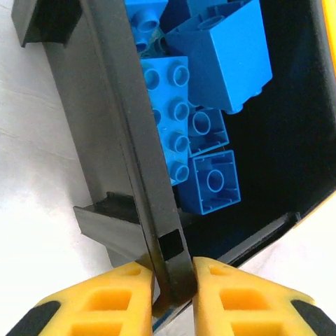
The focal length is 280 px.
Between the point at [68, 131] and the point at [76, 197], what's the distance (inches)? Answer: 1.3 in
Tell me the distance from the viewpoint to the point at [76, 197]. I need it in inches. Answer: 5.5 in
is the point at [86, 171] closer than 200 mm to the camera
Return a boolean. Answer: true
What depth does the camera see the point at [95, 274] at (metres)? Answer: 0.142 m
